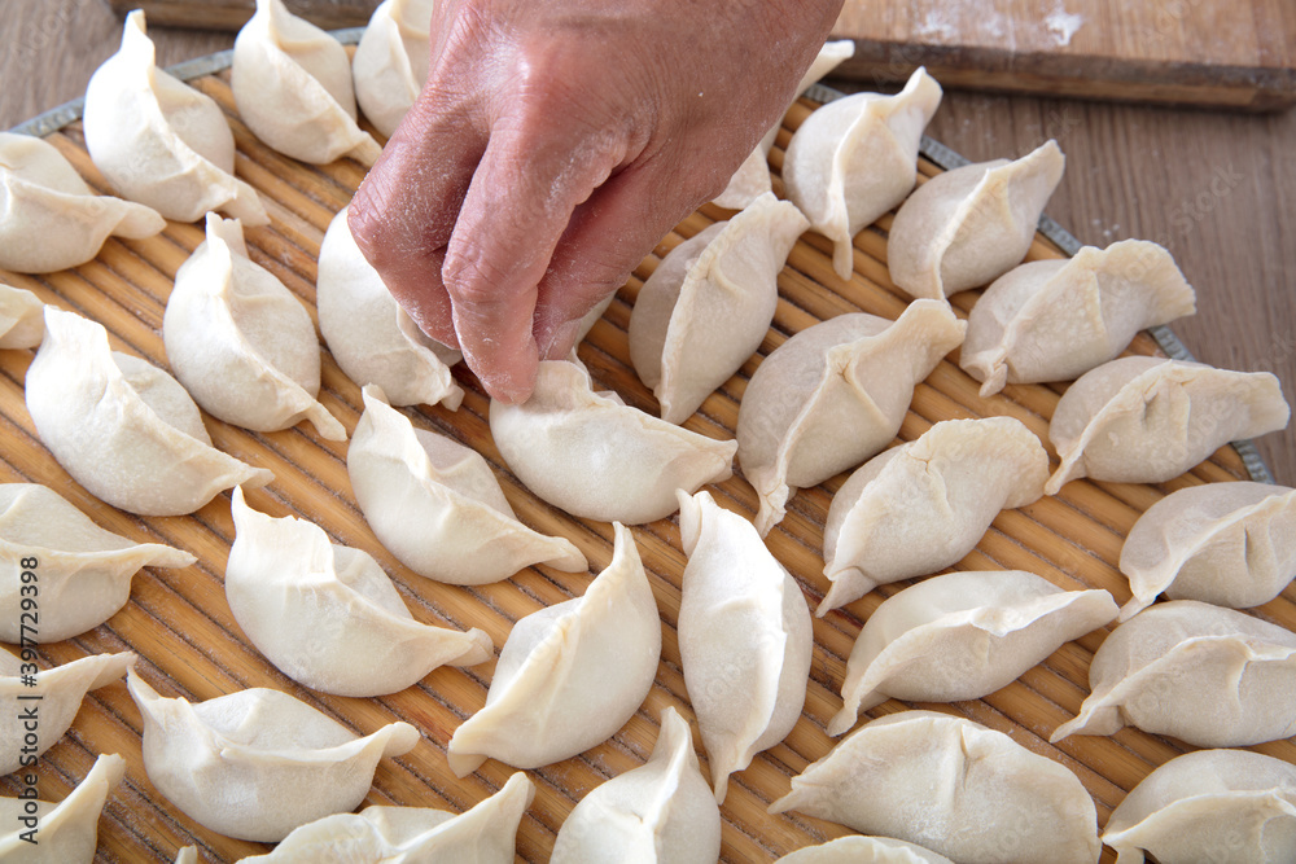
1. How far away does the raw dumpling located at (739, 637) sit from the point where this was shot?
37.3 centimeters
